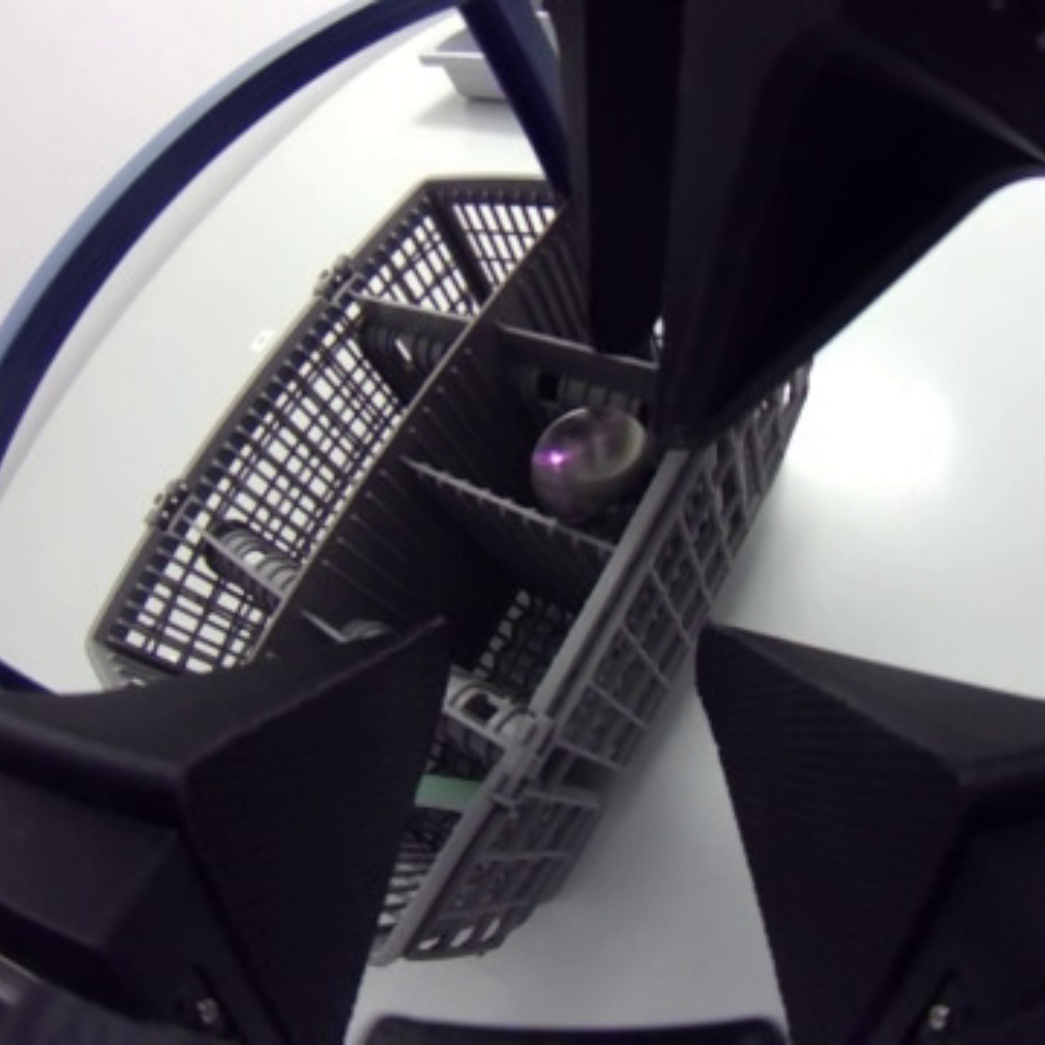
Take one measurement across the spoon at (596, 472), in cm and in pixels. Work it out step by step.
Physical span ≈ 2.3 cm
Opposite edges: (566, 412), (613, 506)
Apparent span = sqrt((613 - 566)^2 + (506 - 412)^2) = 105 px
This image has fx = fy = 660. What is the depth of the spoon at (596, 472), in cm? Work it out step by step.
Depth = focal length * physical span / apparent span = 660 * 2.3 / 105 = 14.5 cm
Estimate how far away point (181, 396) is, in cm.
41.7
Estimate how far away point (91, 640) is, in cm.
16.8
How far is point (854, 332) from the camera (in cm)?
29.1
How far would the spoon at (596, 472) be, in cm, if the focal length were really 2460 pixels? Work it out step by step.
Depth = focal length * physical span / apparent span = 2460 * 2.3 / 105 = 53.9 cm
